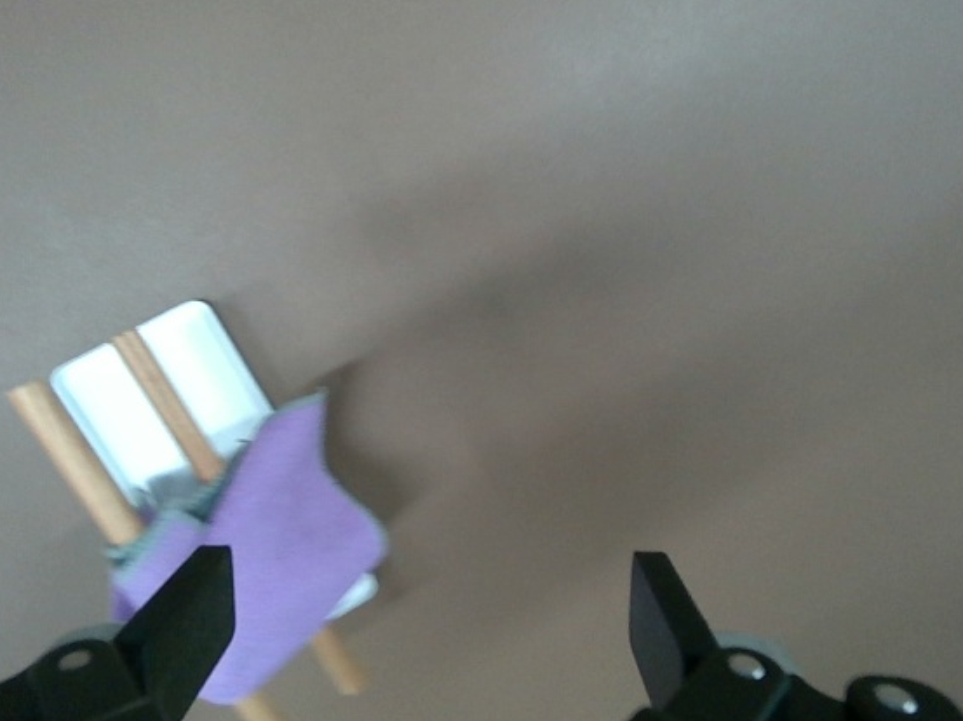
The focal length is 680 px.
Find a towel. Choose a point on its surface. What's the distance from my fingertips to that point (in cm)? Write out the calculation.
Where the fingertips would meet: at (433, 584), depth ~ 16.4 cm
Towel: at (302, 540), depth ~ 35.8 cm
Forward = object depth - fingertip depth = 35.8 - 16.4 = 19.4 cm
Right of the fingertips ~ -8.2 cm
Down from the fingertips ~ 5.0 cm
Straight-line distance = sqrt(forward**2 + right**2 + down**2) = sqrt(19.4**2 + (-8.2)**2 + 5.0**2) = 21.6 cm
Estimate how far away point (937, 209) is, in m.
0.56
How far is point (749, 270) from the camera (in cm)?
52.2
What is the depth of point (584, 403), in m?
0.50
